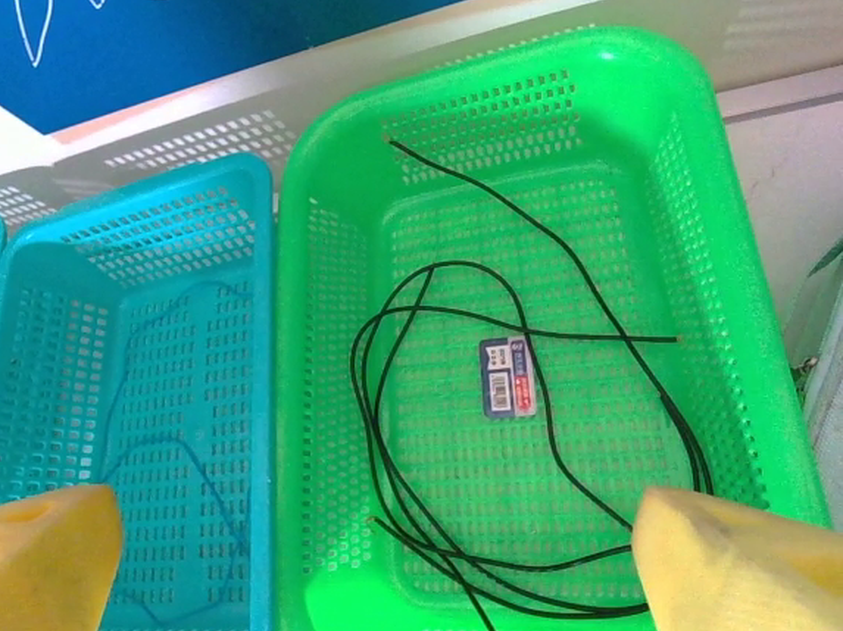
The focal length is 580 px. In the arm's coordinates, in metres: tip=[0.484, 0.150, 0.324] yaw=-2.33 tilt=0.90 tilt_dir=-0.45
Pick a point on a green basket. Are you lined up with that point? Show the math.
Green basket: pixel (290, 397)
Going straight down, the gripper lands at: (548, 529)
Gap right in the image ≈ -0.133 m
Gap up in the image ≈ 0.074 m
Image right, in the arm's axes = (cos(yaw), sin(yaw)) = (cos(-2.33), sin(-2.33)) = (-0.688, -0.725)
Image up, in the arm's axes = (-sin(yaw), cos(yaw)) = (0.725, -0.688)
Move = gap right * image right + gap up * image up = -0.133 * (-0.688, -0.725) + 0.074 * (0.725, -0.688) = (0.145, 0.046) m
New position = tip + move = (0.484, 0.150) + (0.145, 0.046) = (0.629, 0.196) m
Distance to move = sqrt(0.145^2 + 0.046^2) = 0.152 m
Lined up (within 0.02 m)? 0.152 >= 0.02, so no
